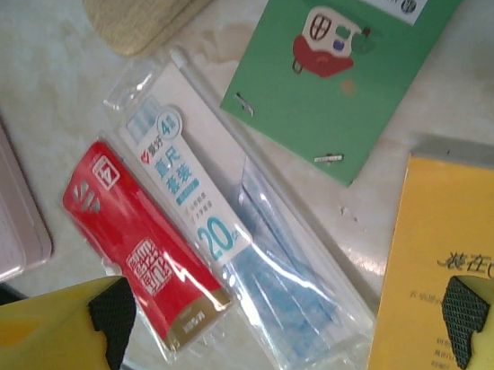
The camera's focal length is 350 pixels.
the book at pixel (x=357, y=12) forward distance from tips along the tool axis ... 124 mm
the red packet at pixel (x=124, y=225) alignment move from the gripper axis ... 127 mm to the left / 92 mm down
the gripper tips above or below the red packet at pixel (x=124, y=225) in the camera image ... Below
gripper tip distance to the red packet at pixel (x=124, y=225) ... 221 mm
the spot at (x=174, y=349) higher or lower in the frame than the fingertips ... Lower
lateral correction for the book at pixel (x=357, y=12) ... Right
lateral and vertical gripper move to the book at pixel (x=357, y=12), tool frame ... 35 mm to the right / 62 mm up
